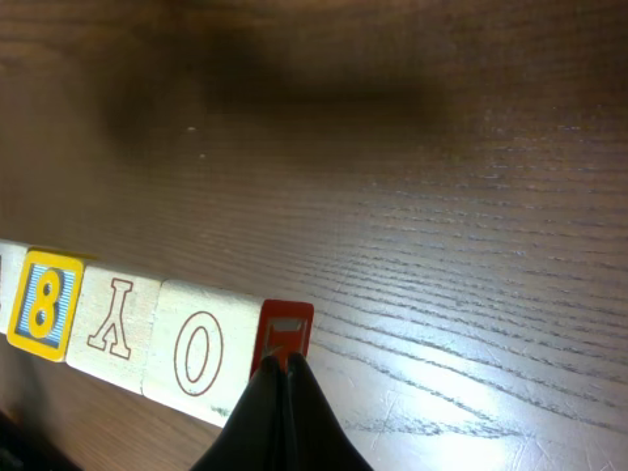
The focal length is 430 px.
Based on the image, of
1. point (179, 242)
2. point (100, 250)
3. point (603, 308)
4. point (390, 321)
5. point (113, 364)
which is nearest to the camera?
point (113, 364)

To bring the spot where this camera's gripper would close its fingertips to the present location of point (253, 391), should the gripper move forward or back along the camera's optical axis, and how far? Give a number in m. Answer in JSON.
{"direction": "back", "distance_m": 0.019}

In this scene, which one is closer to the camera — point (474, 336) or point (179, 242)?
point (474, 336)

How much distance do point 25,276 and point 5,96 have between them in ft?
0.971

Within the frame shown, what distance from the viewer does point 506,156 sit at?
6.81 inches

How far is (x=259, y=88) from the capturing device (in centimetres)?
21.9

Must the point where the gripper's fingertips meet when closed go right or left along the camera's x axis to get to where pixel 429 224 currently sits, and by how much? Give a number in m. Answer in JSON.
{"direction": "right", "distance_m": 0.060}

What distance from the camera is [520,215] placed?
0.175m

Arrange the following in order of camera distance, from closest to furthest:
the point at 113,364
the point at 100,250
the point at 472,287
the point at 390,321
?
1. the point at 113,364
2. the point at 472,287
3. the point at 390,321
4. the point at 100,250

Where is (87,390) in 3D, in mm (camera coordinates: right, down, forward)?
(-201, 137, 356)

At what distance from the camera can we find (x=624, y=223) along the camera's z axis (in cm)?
16.0

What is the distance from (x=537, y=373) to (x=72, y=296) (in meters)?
0.179

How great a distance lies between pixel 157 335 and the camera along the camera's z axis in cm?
11.0

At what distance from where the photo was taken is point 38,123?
320 millimetres

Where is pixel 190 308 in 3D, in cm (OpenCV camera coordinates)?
(-3.3, 1.9, 10.9)

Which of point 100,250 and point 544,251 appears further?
point 100,250

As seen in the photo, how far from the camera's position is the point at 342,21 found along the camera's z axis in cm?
19.3

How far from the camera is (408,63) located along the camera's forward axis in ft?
0.602

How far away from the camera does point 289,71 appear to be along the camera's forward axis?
0.688 ft

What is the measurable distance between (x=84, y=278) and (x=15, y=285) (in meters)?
0.033

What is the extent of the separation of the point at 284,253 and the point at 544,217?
12.1 cm

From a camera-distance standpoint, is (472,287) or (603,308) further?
(472,287)

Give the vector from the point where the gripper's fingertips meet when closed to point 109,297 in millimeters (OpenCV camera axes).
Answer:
(-51, -16, 25)

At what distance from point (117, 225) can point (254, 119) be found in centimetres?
14.2

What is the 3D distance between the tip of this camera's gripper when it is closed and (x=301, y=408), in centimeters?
2.7

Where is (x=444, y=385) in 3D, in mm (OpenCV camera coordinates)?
(59, 69, 202)

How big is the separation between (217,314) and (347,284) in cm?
11.8
